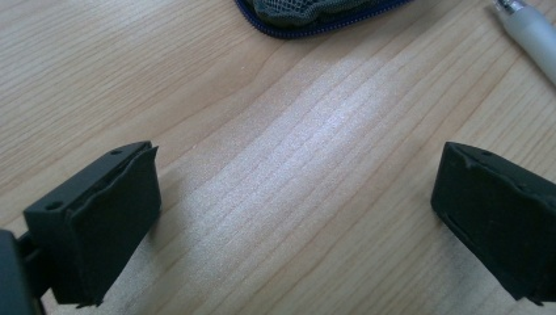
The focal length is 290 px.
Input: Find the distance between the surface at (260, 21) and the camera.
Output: It's 12.5 centimeters away.
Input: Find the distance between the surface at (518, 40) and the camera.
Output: It's 12.3 centimeters away.
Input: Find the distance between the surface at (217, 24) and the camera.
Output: It's 12.9 centimeters away.
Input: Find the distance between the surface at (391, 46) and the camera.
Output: It's 12.5 centimeters away.
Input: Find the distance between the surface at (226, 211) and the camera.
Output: It's 9.7 centimeters away.
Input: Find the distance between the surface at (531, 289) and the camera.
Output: It's 5.9 centimeters away.
